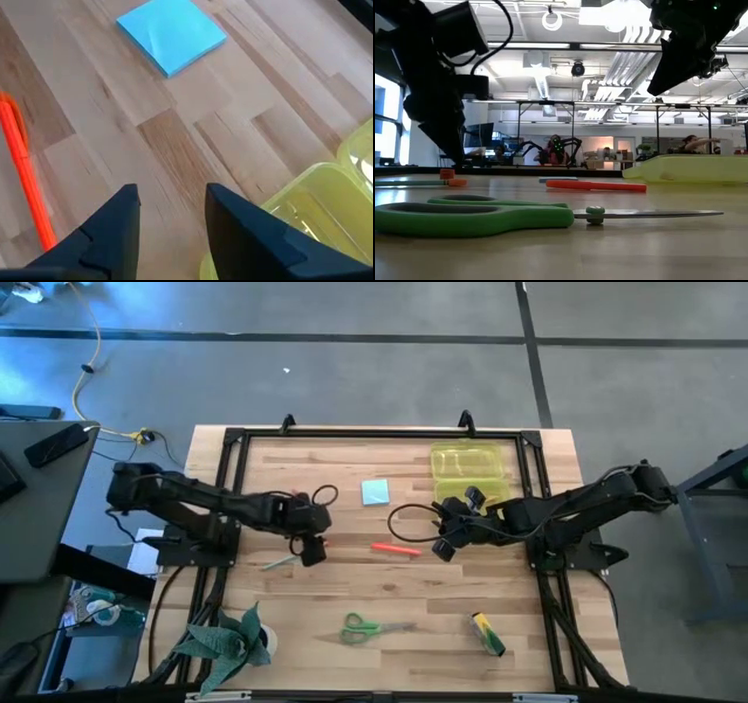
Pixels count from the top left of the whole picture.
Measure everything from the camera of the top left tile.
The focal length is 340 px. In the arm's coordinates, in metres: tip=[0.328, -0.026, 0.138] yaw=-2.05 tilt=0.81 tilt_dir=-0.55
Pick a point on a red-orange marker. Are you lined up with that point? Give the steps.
Red-orange marker: pixel (24, 164)
Where the gripper would land if lowered straight down: (146, 255)
Error right in the picture ≈ -0.093 m
Error up in the picture ≈ 0.063 m
Picture right, in the arm's axes = (cos(yaw), sin(yaw)) = (cos(-2.05), sin(-2.05)) = (-0.461, -0.887)
Picture up, in the arm's axes = (-sin(yaw), cos(yaw)) = (0.887, -0.461)
Move = error right × picture right + error up × picture up = -0.093 × (-0.461, -0.887) + 0.063 × (0.887, -0.461) = (0.099, 0.053) m
New position = tip + move = (0.328, -0.026) + (0.099, 0.053) = (0.427, 0.027) m
Length of the move = √(0.099² + 0.053²) = 0.112 m
Lined up (within 0.02 m)? 0.112 ≥ 0.02, so no
